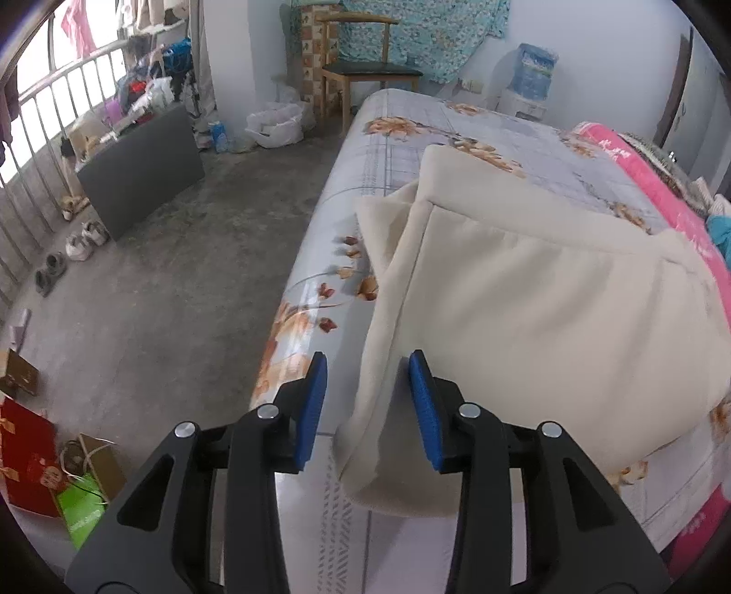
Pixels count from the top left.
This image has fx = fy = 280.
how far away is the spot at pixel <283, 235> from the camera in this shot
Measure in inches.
35.2

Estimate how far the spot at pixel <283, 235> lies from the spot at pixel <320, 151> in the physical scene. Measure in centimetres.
61.5

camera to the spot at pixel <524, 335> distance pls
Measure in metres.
0.124

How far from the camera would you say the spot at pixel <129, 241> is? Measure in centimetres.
85.7

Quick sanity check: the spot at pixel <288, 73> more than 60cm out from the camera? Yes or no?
yes

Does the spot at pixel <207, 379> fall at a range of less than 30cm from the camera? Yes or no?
no

